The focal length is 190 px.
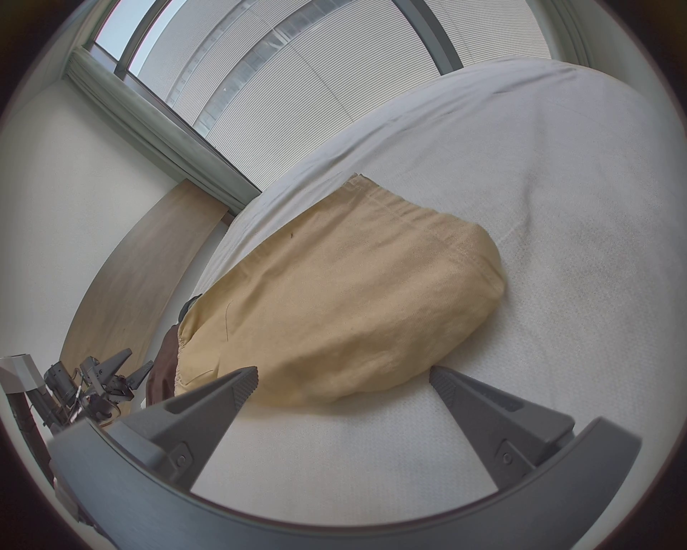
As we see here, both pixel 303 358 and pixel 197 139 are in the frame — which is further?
pixel 197 139

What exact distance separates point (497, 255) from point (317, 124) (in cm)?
118.8

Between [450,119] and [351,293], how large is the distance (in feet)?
1.131

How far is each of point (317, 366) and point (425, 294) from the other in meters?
0.077

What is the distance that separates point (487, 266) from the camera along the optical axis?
0.261ft

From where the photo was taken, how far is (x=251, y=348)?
0.467ft

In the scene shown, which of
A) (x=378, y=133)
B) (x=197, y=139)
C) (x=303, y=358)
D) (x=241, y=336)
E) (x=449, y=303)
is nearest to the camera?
(x=449, y=303)

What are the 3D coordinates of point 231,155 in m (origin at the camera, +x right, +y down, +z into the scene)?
(-0.734, -0.787, 0.975)

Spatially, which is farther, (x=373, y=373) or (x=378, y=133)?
(x=378, y=133)

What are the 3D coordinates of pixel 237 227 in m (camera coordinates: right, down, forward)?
(-0.541, -0.244, 0.859)

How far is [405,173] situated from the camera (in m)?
0.211

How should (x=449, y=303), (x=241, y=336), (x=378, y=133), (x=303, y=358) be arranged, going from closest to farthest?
(x=449, y=303) < (x=303, y=358) < (x=241, y=336) < (x=378, y=133)

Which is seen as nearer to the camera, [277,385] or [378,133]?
[277,385]

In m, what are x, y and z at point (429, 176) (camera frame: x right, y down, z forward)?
(0.096, -0.109, 0.180)

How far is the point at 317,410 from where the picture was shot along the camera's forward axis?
11.9 centimetres

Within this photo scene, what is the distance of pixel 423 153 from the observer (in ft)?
0.698

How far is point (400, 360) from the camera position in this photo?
0.282ft

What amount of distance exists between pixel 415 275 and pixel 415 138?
11.12 inches

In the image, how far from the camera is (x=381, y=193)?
0.688 feet

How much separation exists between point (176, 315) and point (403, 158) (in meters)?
1.129

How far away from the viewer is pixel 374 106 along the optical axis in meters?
0.797

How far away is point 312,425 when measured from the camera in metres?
0.114

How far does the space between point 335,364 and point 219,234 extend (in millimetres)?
1362
